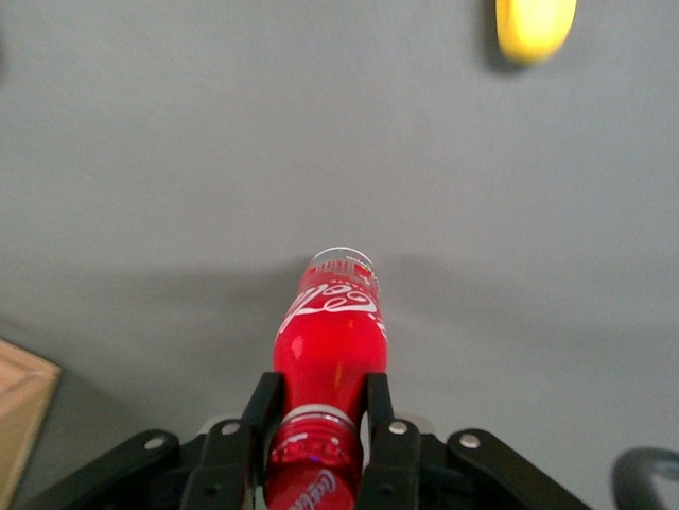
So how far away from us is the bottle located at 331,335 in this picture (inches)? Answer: Depth: 5.8 in.
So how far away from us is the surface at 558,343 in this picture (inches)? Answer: Depth: 14.9 in.
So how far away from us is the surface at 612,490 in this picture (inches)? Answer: Depth: 16.4 in.
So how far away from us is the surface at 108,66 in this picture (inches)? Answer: Depth: 12.9 in.
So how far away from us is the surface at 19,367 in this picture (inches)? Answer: Depth: 14.6 in.
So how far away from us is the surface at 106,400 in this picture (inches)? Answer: Depth: 15.9 in.
